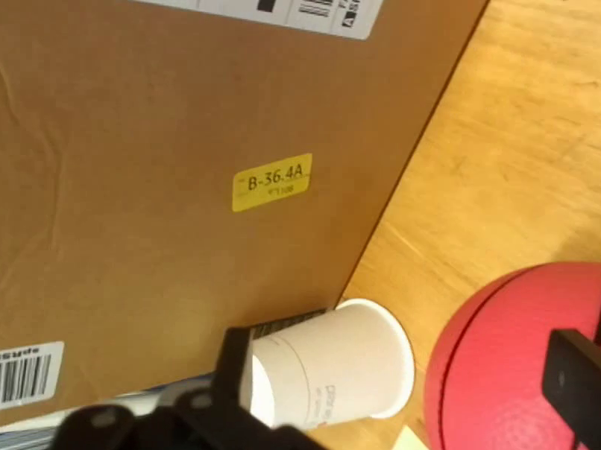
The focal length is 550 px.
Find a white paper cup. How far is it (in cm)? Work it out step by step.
Location: (339, 365)
Opposite edges: (322, 314), (338, 424)
Apparent span = sqrt((338 - 322)^2 + (424 - 314)^2) = 111 px
Real span ≈ 7.2 cm
Distance = focal length * real span / apparent span = 550 * 7.2 / 111 = 35.7 cm
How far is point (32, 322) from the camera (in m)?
0.264
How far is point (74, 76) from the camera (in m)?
0.196
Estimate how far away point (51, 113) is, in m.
0.200
